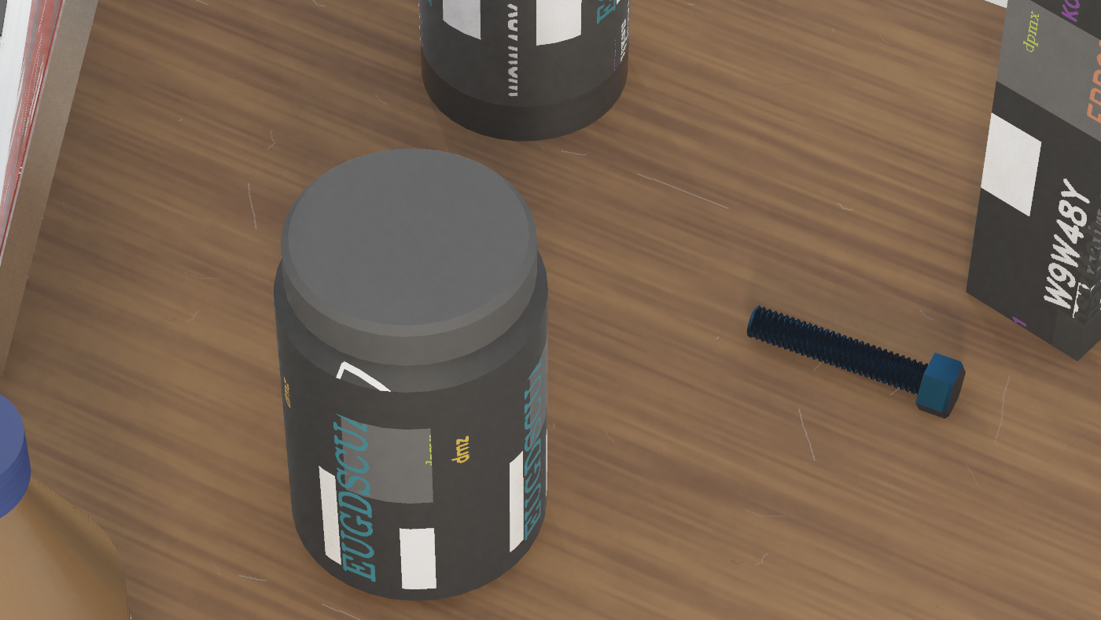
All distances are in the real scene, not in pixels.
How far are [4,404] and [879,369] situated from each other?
32.0 cm

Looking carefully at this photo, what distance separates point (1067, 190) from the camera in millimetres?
936

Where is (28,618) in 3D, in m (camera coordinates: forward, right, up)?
(0.734, -0.114, -0.067)

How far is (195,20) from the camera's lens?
1.072 metres

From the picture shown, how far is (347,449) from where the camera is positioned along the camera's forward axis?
871 millimetres

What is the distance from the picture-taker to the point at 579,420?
963mm

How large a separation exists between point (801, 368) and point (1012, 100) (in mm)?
103

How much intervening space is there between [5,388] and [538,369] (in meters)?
0.180

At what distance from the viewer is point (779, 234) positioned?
1011mm

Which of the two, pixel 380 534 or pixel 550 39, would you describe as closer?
pixel 380 534

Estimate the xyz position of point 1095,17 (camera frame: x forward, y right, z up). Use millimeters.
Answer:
(887, 143, 77)

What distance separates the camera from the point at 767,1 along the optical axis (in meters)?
1.078

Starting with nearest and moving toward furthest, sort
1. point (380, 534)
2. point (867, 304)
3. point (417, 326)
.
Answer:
point (417, 326)
point (380, 534)
point (867, 304)

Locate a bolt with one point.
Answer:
(865, 359)

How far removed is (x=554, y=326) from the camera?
0.986 meters

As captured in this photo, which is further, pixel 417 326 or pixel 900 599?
pixel 900 599

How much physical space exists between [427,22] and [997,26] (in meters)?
0.185

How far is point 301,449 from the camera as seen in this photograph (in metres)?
0.889
